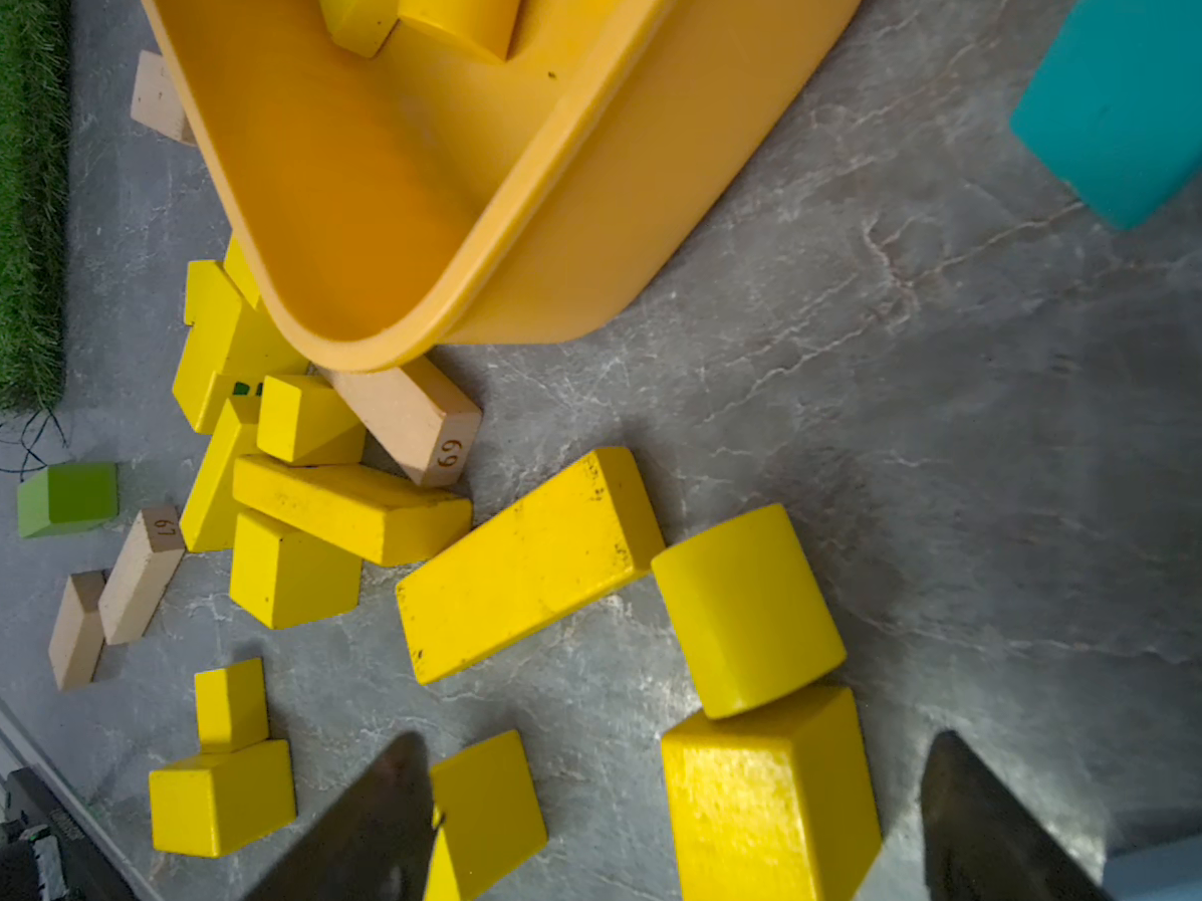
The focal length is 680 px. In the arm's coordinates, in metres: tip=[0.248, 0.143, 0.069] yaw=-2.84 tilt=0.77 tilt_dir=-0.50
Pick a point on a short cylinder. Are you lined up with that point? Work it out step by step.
Short cylinder: pixel (742, 611)
Going straight down, the gripper lands at: (771, 705)
Gap right in the image ≈ -0.006 m
Gap up in the image ≈ 0.014 m
Image right, in the arm's axes = (cos(yaw), sin(yaw)) = (cos(-2.84), sin(-2.84)) = (-0.955, -0.297)
Image up, in the arm's axes = (-sin(yaw), cos(yaw)) = (0.297, -0.955)
Move = gap right × image right + gap up × image up = -0.006 × (-0.955, -0.297) + 0.014 × (0.297, -0.955) = (0.010, -0.012) m
Goal = tip + move = (0.248, 0.143) + (0.010, -0.012) = (0.258, 0.131) m
Distance to move = √(0.010² + (-0.012)²) = 0.016 m
Lined up (within 0.02 m)? 0.016 < 0.02, so yes
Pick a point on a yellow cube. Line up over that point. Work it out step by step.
Yellow cube: pixel (770, 809)
Going straight down, the gripper lands at: (771, 705)
Gap right in the image ≈ 0.002 m
Gap up in the image ≈ -0.015 m
Image right, in the arm's axes = (cos(yaw), sin(yaw)) = (cos(-2.84), sin(-2.84)) = (-0.955, -0.297)
Image up, in the arm's axes = (-sin(yaw), cos(yaw)) = (0.297, -0.955)
Move = gap right × image right + gap up × image up = 0.002 × (-0.955, -0.297) + (-0.015) × (0.297, -0.955) = (-0.006, 0.014) m
Goal = tip + move = (0.248, 0.143) + (-0.006, 0.014) = (0.242, 0.157) m
Distance to move = √((-0.006)² + 0.014²) = 0.015 m
Lined up to begin with (within 0.02 m)? 0.015 < 0.02, so yes
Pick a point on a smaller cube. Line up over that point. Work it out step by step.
Smaller cube: pixel (481, 819)
Going straight down, the gripper lands at: (771, 705)
Gap right in the image ≈ -0.087 m
Gap up in the image ≈ -0.048 m
Image right, in the arm's axes = (cos(yaw), sin(yaw)) = (cos(-2.84), sin(-2.84)) = (-0.955, -0.297)
Image up, in the arm's axes = (-sin(yaw), cos(yaw)) = (0.297, -0.955)
Move = gap right × image right + gap up × image up = -0.087 × (-0.955, -0.297) + (-0.048) × (0.297, -0.955) = (0.069, 0.072) m
Goal = tip + move = (0.248, 0.143) + (0.069, 0.072) = (0.317, 0.215) m
Distance to move = √(0.069² + 0.072²) = 0.100 m
Lined up to begin with (within 0.02 m)? 0.100 ≥ 0.02, so no
